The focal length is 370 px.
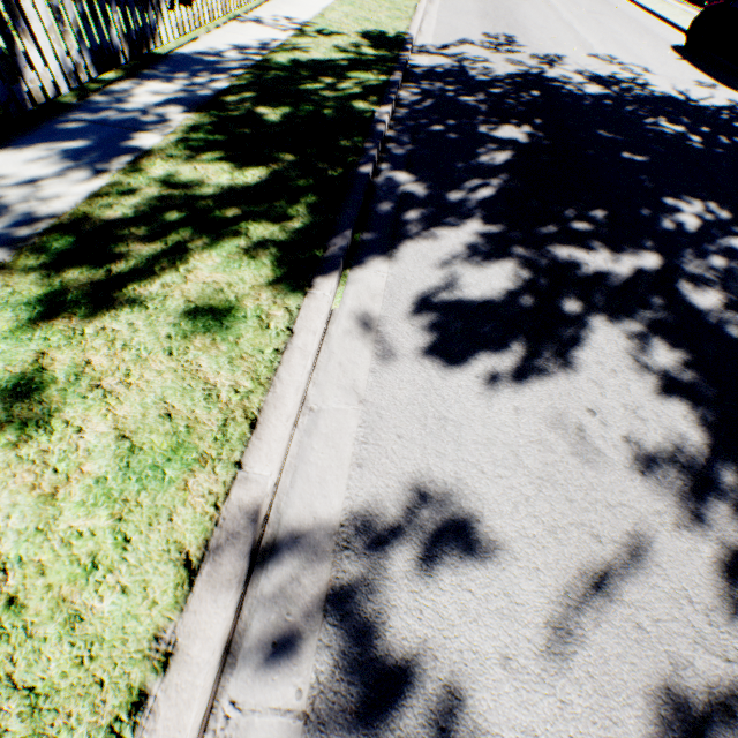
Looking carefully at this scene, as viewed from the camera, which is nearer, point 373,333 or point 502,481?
point 502,481

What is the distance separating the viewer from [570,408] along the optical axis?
2.35 meters

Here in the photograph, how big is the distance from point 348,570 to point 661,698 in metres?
1.36

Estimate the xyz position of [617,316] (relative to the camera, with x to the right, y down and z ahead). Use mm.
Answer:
(1990, -420, 2955)

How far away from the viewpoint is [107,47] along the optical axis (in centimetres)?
458

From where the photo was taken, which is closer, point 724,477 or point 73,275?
point 724,477

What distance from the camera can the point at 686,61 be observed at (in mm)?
9703

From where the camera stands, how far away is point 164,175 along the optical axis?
10.7 ft

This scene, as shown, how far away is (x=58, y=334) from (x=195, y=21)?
700 centimetres

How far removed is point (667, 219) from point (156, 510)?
17.6ft

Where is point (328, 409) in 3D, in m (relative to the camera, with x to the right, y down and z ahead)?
(-0.24, 0.24, 2.16)

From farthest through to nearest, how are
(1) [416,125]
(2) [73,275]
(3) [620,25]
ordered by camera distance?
(3) [620,25] → (1) [416,125] → (2) [73,275]

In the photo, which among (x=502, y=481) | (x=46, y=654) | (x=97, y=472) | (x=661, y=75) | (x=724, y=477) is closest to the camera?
(x=46, y=654)

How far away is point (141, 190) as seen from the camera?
3.08 meters

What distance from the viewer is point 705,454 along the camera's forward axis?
2242 mm

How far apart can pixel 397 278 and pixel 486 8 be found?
44.3ft

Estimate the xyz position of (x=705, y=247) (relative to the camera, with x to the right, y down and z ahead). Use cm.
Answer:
(345, -125, 379)

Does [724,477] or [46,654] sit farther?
[724,477]

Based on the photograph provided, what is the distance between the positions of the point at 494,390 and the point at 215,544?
1774mm

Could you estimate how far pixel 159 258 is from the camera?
2.60 meters

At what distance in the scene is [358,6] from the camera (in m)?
8.69

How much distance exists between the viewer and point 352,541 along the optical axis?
1.74 metres

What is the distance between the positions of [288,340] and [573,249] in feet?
9.44
